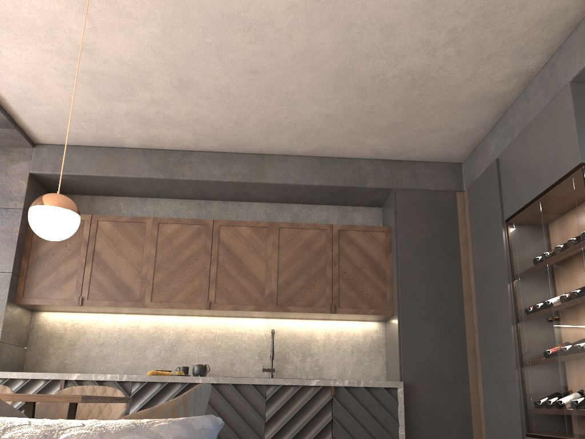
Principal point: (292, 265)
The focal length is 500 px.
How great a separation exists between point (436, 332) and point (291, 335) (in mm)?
1352

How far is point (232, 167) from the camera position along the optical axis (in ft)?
15.7

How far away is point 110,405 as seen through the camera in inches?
118

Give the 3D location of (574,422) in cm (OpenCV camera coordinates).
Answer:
(170, 94, 304)

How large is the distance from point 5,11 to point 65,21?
0.35 meters

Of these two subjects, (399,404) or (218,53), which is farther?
(399,404)

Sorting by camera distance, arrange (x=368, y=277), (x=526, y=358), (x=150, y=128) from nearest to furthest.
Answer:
(x=526, y=358)
(x=150, y=128)
(x=368, y=277)

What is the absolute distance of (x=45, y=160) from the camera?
15.4 feet

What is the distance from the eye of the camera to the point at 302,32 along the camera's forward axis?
10.6 feet

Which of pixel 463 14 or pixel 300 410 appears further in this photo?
pixel 300 410

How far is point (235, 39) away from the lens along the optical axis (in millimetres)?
3314

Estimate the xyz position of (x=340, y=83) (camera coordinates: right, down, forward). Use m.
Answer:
(0.35, -1.35, 3.74)

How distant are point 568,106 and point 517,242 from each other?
1041mm

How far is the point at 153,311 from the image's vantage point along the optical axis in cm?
470

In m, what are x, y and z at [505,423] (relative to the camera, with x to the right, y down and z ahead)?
(1.62, 1.20, 3.83)

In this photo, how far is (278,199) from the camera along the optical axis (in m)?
5.14

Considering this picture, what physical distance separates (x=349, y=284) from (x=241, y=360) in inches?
48.9

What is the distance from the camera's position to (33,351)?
15.4 feet

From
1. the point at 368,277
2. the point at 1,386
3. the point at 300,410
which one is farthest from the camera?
the point at 368,277

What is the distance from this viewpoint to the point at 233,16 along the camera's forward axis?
3.12m

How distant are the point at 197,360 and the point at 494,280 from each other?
273 cm

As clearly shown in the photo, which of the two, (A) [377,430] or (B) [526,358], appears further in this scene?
(A) [377,430]

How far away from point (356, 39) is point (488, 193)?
1801 mm
